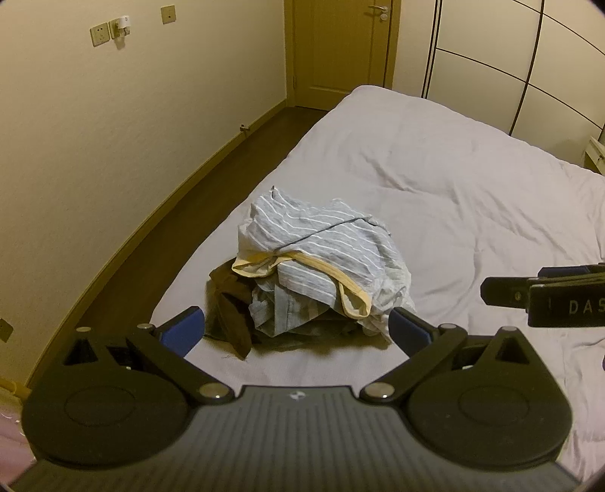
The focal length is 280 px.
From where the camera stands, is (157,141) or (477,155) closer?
(477,155)

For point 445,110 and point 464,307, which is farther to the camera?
point 445,110

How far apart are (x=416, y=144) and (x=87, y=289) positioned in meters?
1.730

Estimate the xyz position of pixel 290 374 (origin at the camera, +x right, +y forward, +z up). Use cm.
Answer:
(-1.2, 45.3, -20.7)

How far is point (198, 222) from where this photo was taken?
5.401 ft

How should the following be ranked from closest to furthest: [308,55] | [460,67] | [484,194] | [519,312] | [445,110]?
[519,312], [484,194], [445,110], [460,67], [308,55]

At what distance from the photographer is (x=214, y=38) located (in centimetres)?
129.3

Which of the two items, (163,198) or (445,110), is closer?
(445,110)

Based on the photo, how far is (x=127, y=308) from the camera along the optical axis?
1.304 metres

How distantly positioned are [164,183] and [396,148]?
1290mm

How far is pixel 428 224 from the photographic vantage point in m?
0.648

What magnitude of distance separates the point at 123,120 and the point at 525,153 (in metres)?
1.842

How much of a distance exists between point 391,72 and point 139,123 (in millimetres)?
1853

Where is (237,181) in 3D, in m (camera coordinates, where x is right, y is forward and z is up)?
(-0.410, 1.866, 0.488)

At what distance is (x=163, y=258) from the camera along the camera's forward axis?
1495 millimetres

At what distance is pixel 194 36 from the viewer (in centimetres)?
115.9

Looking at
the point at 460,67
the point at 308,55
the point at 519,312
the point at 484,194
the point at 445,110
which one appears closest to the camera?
the point at 519,312

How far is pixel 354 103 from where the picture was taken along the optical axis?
1.041 metres

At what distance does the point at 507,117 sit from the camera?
1518 millimetres

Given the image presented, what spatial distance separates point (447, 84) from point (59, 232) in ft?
8.631

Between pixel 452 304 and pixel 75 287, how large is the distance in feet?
5.460

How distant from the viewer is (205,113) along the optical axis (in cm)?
154.7

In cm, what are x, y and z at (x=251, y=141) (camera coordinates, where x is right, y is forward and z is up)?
(-37.4, 216.3, 90.4)
